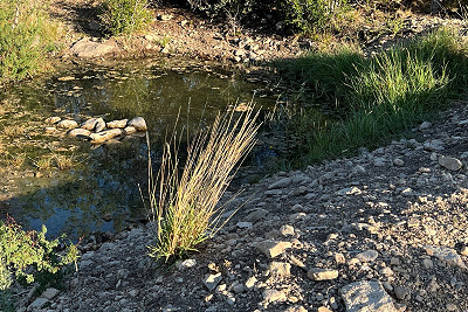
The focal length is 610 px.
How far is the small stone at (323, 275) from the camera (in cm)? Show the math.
Opposite edges: (307, 274), (339, 274)
Physical span ≈ 16.7 cm
Apparent span = 339 − 307 = 32 px
Distance from the camera = focal length × physical span ÷ apparent span = 610 × 16.7 ÷ 32 = 318.3 cm
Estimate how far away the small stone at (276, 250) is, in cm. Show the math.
Opposite edges: (255, 245), (291, 245)
Physical span ≈ 21.3 cm
Apparent span = 291 − 255 = 36 px
Distance from the camera = focal length × physical span ÷ apparent span = 610 × 21.3 ÷ 36 = 360.9 cm
